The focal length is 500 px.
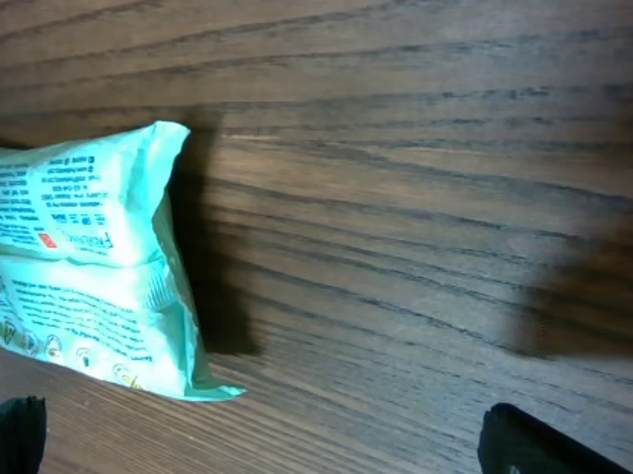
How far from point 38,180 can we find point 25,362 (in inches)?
5.45

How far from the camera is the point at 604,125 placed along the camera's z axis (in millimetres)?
85

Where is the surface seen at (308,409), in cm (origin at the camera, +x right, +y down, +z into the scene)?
(-0.3, 5.1, 14.5)

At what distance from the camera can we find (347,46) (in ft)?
0.313

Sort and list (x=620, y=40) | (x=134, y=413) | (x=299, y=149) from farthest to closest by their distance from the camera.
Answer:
(x=134, y=413)
(x=299, y=149)
(x=620, y=40)

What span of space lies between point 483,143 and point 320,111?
0.106 ft

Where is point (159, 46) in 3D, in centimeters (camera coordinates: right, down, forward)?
(-3.7, -4.5, 11.3)

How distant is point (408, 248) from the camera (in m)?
0.109

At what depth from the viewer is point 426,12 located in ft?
0.288

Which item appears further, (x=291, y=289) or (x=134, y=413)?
(x=134, y=413)

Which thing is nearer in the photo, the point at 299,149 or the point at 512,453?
the point at 512,453

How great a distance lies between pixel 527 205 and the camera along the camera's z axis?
95 millimetres

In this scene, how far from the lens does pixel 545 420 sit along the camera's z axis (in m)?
0.113

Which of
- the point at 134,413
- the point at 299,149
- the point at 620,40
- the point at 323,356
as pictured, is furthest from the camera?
the point at 134,413

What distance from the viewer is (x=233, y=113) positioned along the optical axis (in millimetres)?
112

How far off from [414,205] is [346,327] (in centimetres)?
3.8

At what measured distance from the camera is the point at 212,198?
0.126 meters

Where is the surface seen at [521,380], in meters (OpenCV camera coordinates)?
(0.044, 0.031, 0.111)

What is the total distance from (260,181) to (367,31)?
0.136 feet

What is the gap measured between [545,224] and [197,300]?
9.5 centimetres

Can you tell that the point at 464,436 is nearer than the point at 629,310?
No

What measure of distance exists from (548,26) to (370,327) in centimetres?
7.2

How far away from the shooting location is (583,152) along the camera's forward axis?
0.288ft
